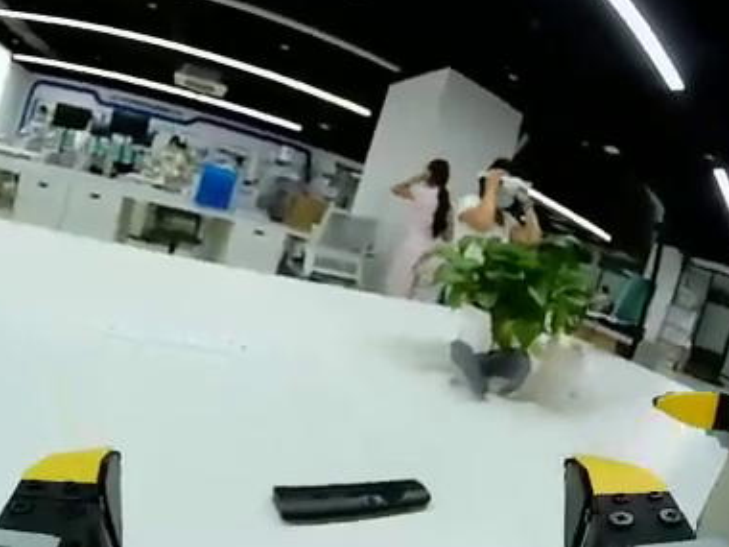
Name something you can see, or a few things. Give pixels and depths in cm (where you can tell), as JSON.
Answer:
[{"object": "white table", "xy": [2, 357]}, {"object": "black remote control", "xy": [352, 501], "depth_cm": 31.4}]

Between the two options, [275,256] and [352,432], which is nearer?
[352,432]

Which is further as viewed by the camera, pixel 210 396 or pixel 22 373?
pixel 210 396

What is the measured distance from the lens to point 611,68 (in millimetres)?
2276

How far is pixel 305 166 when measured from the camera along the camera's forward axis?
4690 mm

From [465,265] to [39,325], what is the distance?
762mm

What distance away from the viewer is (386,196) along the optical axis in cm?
351.4

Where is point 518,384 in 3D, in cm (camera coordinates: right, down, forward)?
(29.5, 21.3, 71.5)

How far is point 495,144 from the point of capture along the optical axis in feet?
11.280

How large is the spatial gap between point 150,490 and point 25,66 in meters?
5.830

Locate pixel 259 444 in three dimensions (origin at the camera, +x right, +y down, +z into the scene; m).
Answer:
(-0.106, 0.177, 0.383)

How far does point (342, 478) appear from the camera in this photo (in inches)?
14.39

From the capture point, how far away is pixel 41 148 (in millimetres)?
3658

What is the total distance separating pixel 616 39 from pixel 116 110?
5.313 meters

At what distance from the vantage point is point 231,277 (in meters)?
1.020

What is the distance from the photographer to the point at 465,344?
0.702 m

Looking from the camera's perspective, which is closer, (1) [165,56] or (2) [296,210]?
(2) [296,210]
